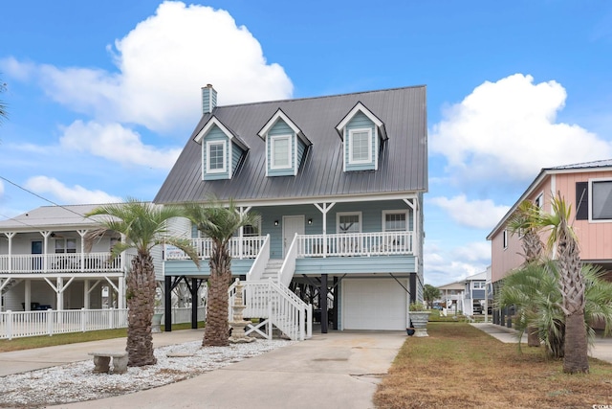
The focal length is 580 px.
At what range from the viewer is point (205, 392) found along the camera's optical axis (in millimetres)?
8961

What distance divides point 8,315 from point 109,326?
5568mm

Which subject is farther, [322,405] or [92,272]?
[92,272]

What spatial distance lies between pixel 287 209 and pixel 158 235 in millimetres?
11717

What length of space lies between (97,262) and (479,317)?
26.8 meters

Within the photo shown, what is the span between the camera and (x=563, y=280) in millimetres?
10750

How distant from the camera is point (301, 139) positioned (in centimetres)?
2372

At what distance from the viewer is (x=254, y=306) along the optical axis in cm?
1820

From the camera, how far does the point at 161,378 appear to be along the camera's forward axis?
10328mm

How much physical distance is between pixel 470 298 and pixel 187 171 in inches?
1425

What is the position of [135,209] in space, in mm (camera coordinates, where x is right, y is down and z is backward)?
(-3481, 98, -11742)

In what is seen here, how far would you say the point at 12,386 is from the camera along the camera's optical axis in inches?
386

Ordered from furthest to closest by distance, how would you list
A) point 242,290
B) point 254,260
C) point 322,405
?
point 254,260 > point 242,290 > point 322,405

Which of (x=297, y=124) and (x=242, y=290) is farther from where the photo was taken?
(x=297, y=124)

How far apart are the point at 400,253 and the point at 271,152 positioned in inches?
272

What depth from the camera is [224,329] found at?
1565cm

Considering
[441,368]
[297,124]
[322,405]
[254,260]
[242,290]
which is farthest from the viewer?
[297,124]

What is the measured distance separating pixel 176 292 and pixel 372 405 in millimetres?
25650

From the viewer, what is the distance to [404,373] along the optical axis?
413 inches

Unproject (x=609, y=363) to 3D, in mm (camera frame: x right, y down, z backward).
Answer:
(6249, 3267, -11852)

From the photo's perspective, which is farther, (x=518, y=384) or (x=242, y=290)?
(x=242, y=290)

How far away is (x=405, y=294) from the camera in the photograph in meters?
22.6

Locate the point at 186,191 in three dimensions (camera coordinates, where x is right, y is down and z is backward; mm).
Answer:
(-5021, -565, -24281)
